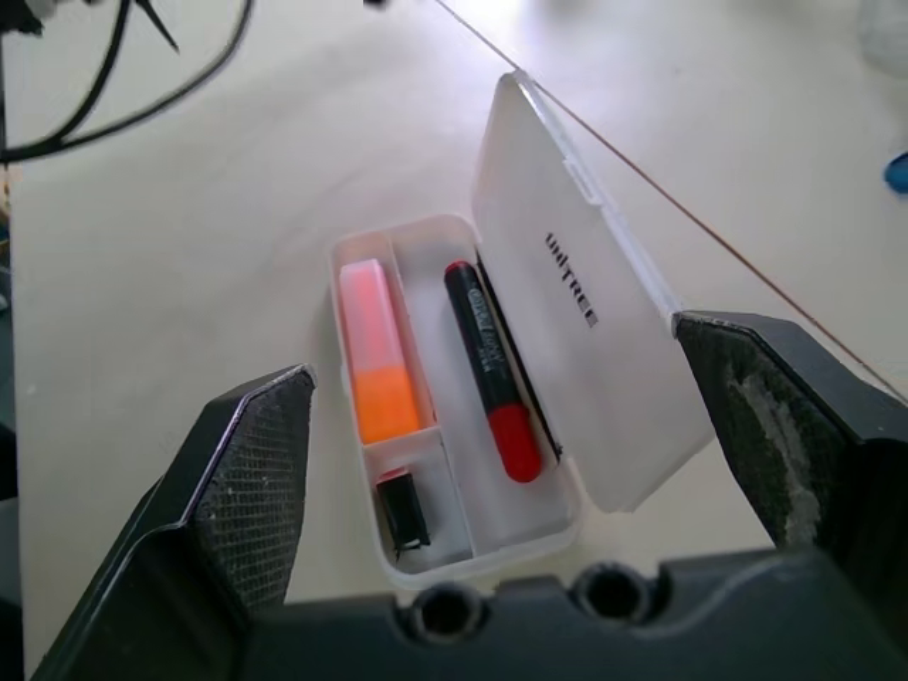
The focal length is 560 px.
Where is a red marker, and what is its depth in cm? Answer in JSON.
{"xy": [508, 417], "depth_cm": 25.2}
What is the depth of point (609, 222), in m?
0.190
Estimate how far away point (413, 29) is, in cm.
48.7
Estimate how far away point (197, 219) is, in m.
0.356
